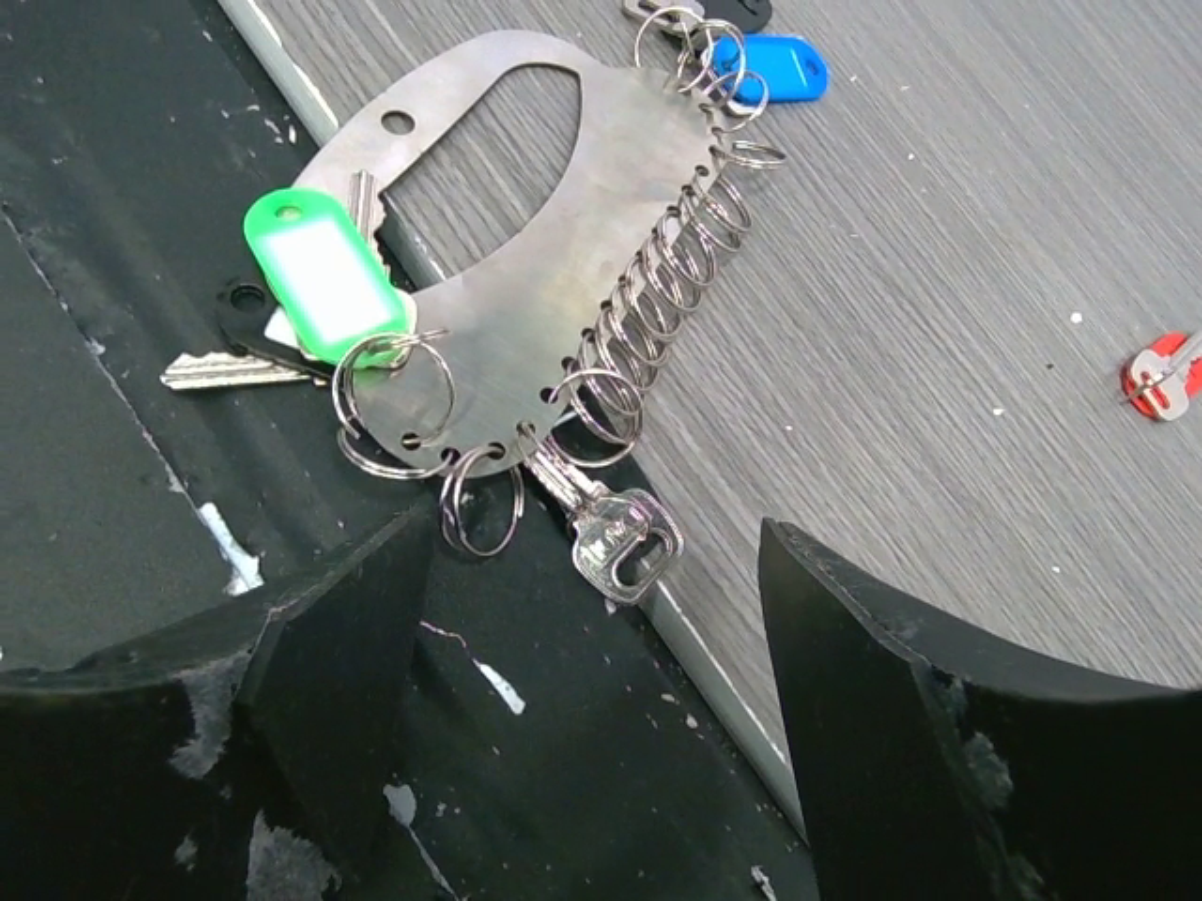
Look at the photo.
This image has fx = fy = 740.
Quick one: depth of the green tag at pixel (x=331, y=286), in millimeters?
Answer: 154
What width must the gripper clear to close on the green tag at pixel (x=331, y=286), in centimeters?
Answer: 2.2
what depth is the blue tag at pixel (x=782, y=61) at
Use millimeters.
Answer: 237
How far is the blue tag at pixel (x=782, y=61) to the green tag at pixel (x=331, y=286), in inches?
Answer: 6.7
